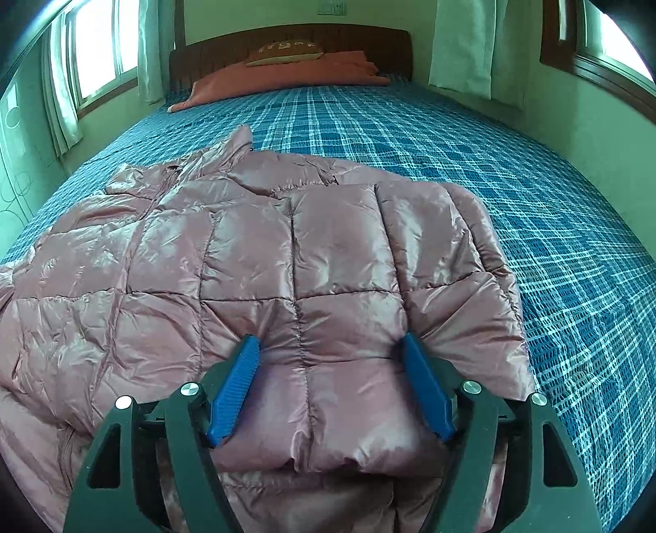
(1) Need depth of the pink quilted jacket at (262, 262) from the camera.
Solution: 5.1 in.
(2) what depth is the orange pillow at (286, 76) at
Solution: 34.7 in.
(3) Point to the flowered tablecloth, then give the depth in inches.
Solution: No flowered tablecloth in this image.
